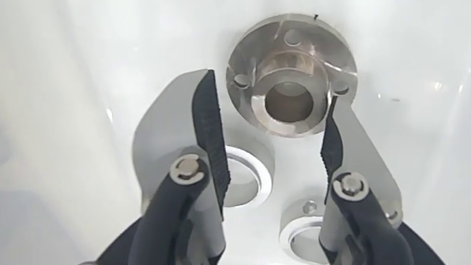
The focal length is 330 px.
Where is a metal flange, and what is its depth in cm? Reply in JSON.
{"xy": [291, 64], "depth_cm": 12.2}
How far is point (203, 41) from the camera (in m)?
0.144
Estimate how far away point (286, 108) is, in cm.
13.0
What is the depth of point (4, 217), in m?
0.201
